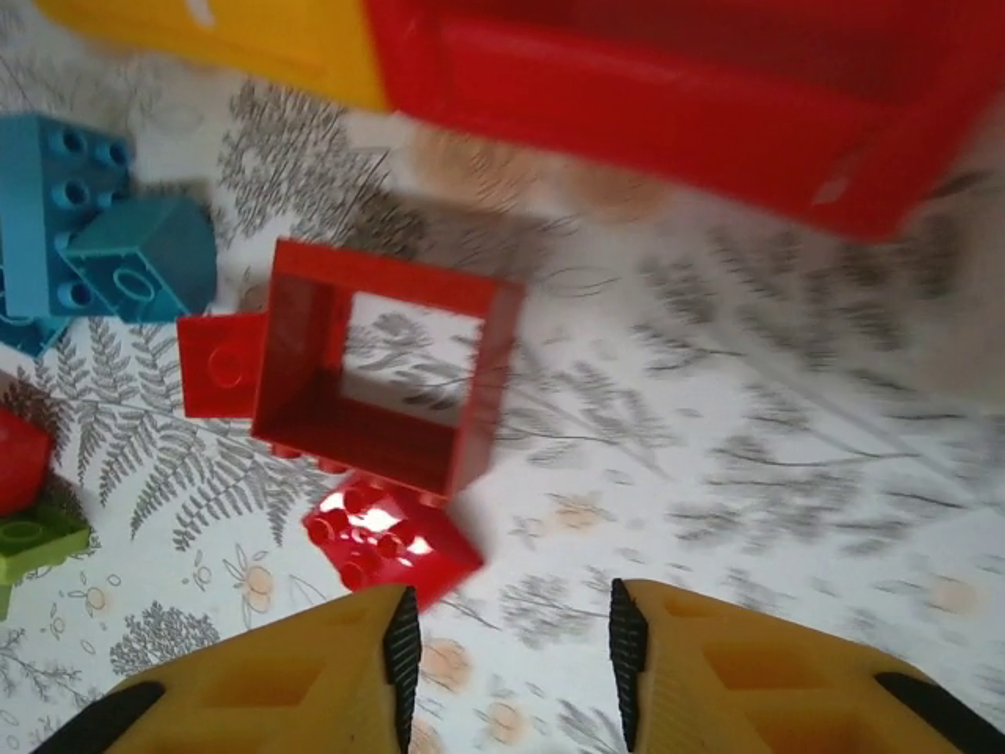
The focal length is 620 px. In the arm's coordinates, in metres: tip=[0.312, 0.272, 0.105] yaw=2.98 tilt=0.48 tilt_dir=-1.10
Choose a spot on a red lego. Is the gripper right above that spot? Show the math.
Red lego: at (371, 527)
Spot straight below the gripper: (603, 481)
Error right in the image ~ -0.065 m
Error up in the image ~ -0.013 m
Image right, in the arm's axes = (cos(yaw), sin(yaw)) = (cos(2.98), sin(2.98)) = (-0.987, 0.161)
Image up, in the arm's axes = (-sin(yaw), cos(yaw)) = (-0.161, -0.987)
Move = error right * image right + error up * image up = -0.065 * (-0.987, 0.161) + (-0.013) * (-0.161, -0.987) = (0.066, 0.002) m
New position = tip + move = (0.312, 0.272) + (0.066, 0.002) = (0.378, 0.274) m
Distance to move = sqrt(0.066**2 + 0.002**2) = 0.066 m
Lined up (within 0.02 m)? 0.066 >= 0.02, so no
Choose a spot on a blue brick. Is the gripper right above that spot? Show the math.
Blue brick: at (145, 255)
Spot straight below the gripper: (603, 481)
Error right in the image ~ -0.130 m
Error up in the image ~ 0.069 m
Image right, in the arm's axes = (cos(yaw), sin(yaw)) = (cos(2.98), sin(2.98)) = (-0.987, 0.161)
Image up, in the arm's axes = (-sin(yaw), cos(yaw)) = (-0.161, -0.987)
Move = error right * image right + error up * image up = -0.130 * (-0.987, 0.161) + 0.069 * (-0.161, -0.987) = (0.117, -0.089) m
New position = tip + move = (0.312, 0.272) + (0.117, -0.089) = (0.429, 0.183) m
Distance to move = sqrt(0.117**2 + (-0.089)**2) = 0.147 m
Lined up (within 0.02 m)? 0.147 >= 0.02, so no
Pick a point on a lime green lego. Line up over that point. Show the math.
Lime green lego: at (43, 534)
Spot straight below the gripper: (603, 481)
Error right in the image ~ -0.213 m
Error up in the image ~ -0.029 m
Image right, in the arm's axes = (cos(yaw), sin(yaw)) = (cos(2.98), sin(2.98)) = (-0.987, 0.161)
Image up, in the arm's axes = (-sin(yaw), cos(yaw)) = (-0.161, -0.987)
Move = error right * image right + error up * image up = -0.213 * (-0.987, 0.161) + (-0.029) * (-0.161, -0.987) = (0.215, -0.006) m
New position = tip + move = (0.312, 0.272) + (0.215, -0.006) = (0.527, 0.266) m
Distance to move = sqrt(0.215**2 + (-0.006)**2) = 0.215 m
Lined up already (within 0.02 m)? 0.215 >= 0.02, so no
